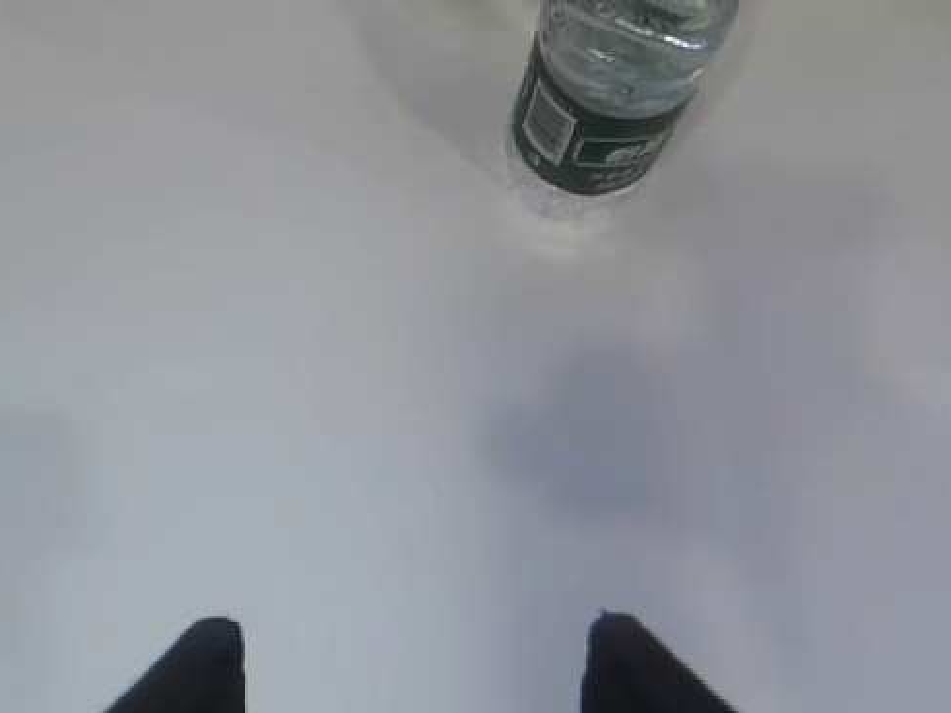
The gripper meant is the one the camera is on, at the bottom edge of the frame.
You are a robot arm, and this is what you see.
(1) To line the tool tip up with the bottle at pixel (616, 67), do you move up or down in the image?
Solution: Up.
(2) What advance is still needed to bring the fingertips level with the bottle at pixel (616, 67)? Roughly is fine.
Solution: About 0.23 m.
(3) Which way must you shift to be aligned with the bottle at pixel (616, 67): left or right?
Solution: Right.
